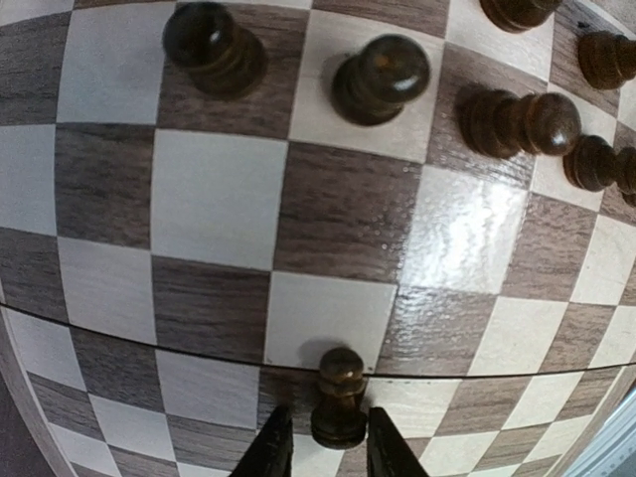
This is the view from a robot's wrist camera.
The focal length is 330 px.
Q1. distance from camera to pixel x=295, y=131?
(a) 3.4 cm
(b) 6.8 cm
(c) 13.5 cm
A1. b

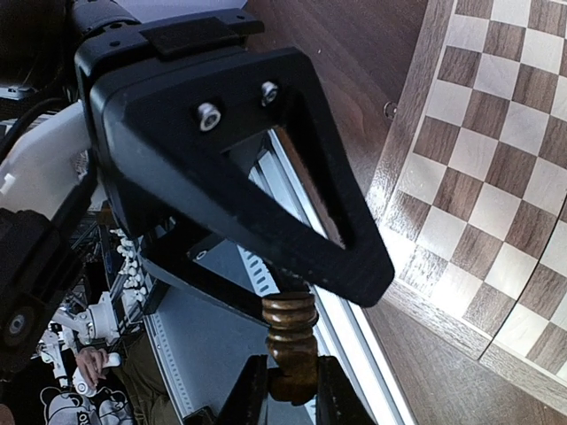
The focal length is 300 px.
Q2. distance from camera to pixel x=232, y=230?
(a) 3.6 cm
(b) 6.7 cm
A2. b

